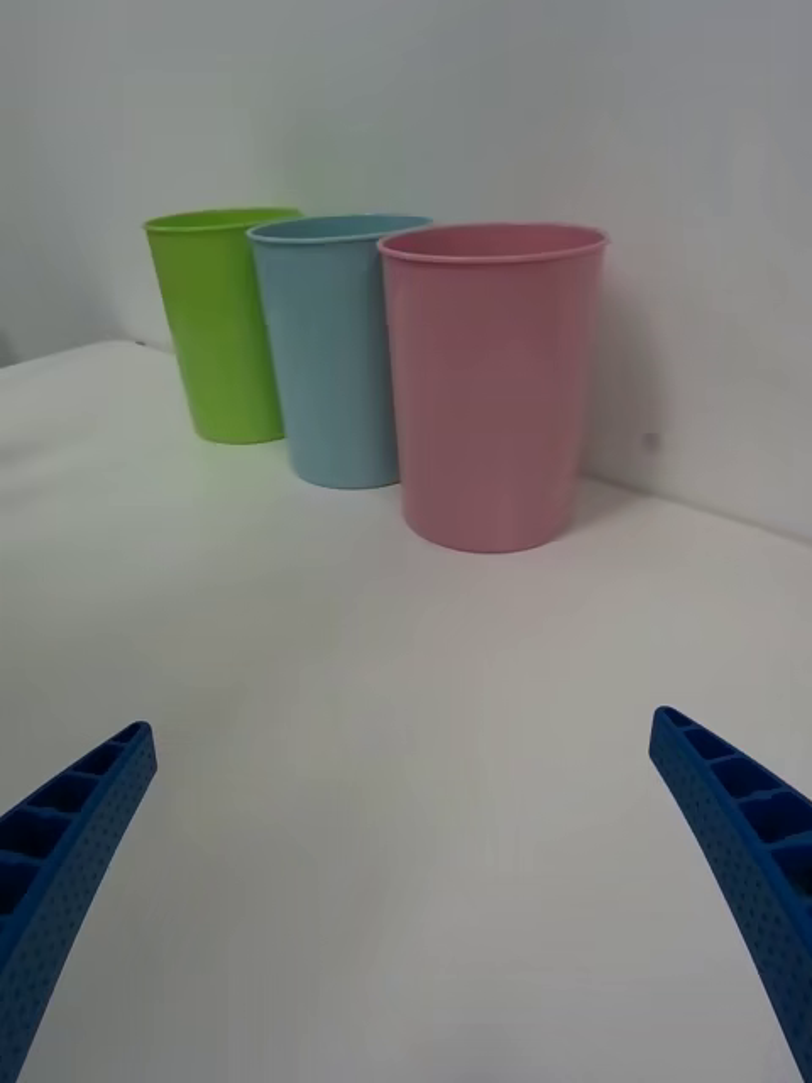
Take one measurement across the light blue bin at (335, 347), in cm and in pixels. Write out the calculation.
Actual span ≈ 26.4 cm
Edge pixels: (340, 217), (340, 488)
Apparent span = 488 − 217 = 271 px
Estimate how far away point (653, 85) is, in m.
0.459
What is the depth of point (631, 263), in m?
0.522
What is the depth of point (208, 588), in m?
0.510
